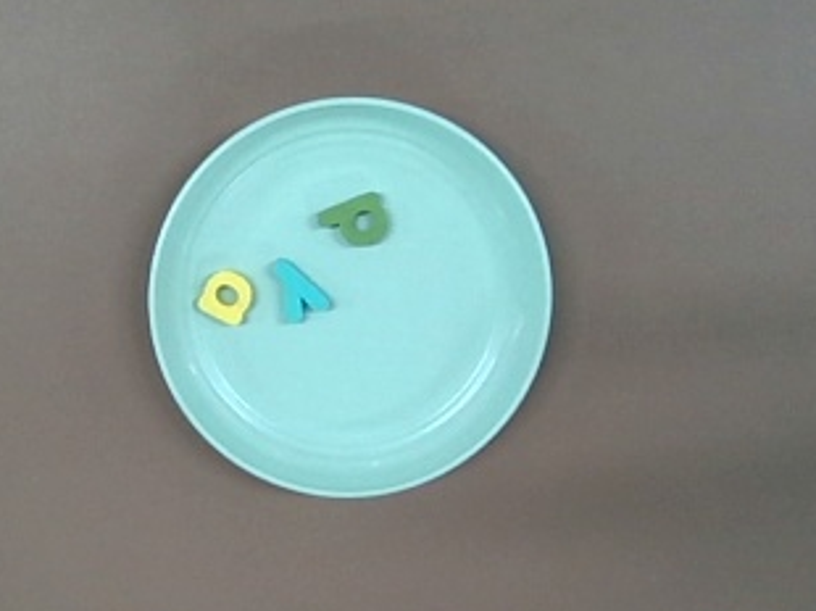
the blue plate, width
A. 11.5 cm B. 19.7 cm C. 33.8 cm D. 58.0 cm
B

